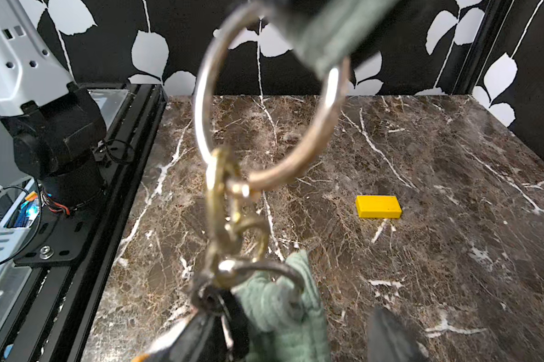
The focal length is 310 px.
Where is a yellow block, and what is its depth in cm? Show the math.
Location: (374, 206)
Edge pixels: (356, 206), (400, 206)
Span in the image = 400 − 356 = 44 px
Actual span ≈ 6.4 cm
Depth = focal length × actual span ÷ span in the image = 310 × 6.4 ÷ 44 = 45.1 cm
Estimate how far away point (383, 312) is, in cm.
9.1
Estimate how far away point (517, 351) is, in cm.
31.9
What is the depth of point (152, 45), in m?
0.628
